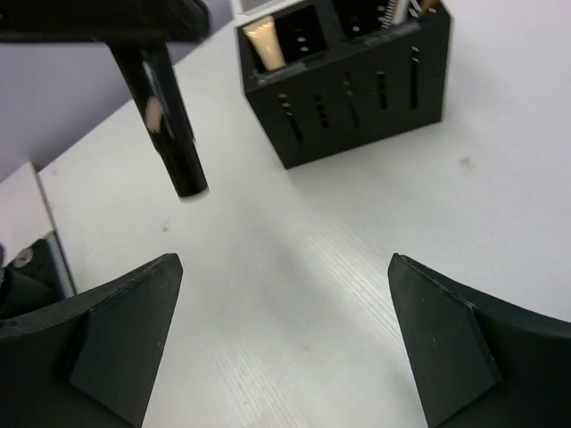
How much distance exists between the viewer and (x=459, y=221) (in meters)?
0.335

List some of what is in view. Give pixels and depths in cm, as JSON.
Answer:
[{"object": "glossy black cylindrical pencil", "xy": [175, 133], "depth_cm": 15.3}]

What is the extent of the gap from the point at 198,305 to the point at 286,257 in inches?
4.31

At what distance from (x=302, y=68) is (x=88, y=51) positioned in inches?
16.79

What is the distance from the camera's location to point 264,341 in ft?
1.117

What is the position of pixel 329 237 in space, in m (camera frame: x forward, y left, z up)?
(0.370, -0.050, -0.026)

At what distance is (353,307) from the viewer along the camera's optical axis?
329 mm

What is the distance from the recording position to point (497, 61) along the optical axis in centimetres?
40.5

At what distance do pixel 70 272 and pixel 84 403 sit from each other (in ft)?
1.480

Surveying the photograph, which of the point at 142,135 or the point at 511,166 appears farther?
the point at 142,135

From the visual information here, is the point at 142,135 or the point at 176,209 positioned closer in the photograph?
the point at 176,209

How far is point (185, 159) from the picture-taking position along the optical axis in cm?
15.9

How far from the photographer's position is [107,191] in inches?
20.18

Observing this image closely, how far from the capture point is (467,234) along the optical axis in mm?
327

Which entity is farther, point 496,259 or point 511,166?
point 511,166

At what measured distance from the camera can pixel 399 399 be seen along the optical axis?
0.930 feet

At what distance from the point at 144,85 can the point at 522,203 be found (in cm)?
33.7

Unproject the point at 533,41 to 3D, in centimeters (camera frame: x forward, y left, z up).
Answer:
(40.3, -29.1, 19.9)
